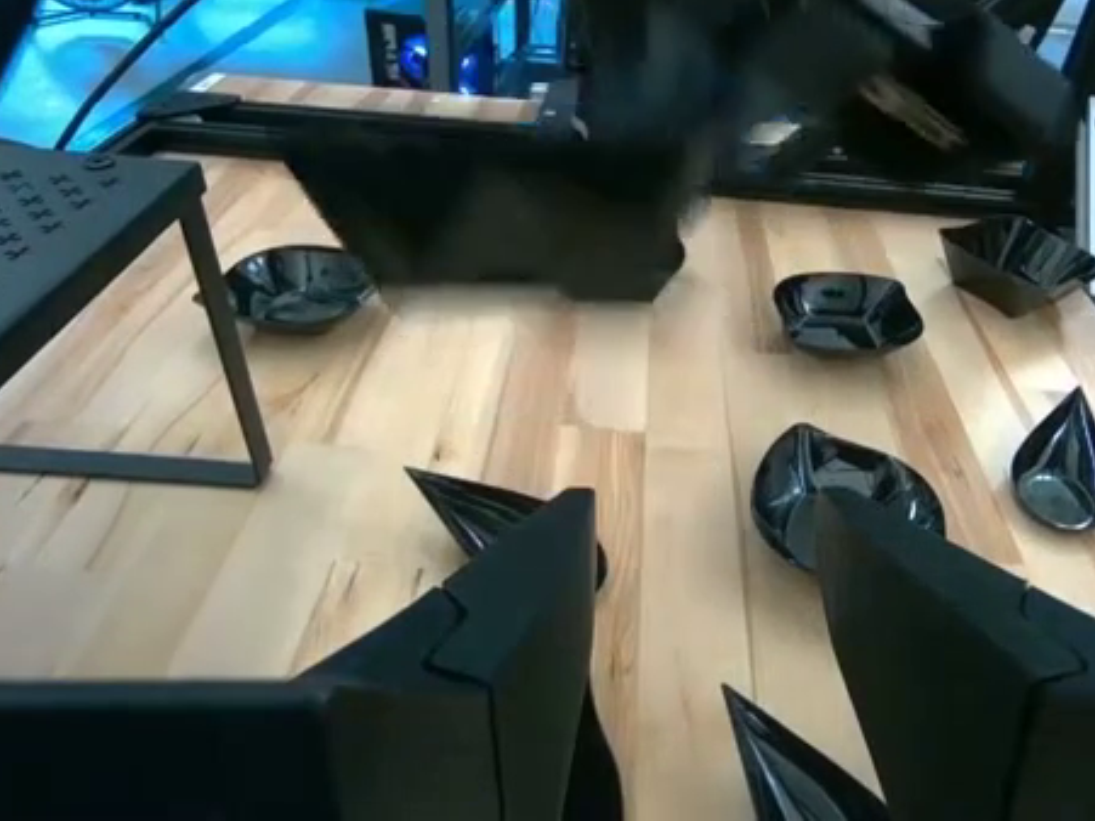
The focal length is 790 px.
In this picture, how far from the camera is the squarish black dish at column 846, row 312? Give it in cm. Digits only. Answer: 47.8
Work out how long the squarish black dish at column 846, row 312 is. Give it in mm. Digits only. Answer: 86
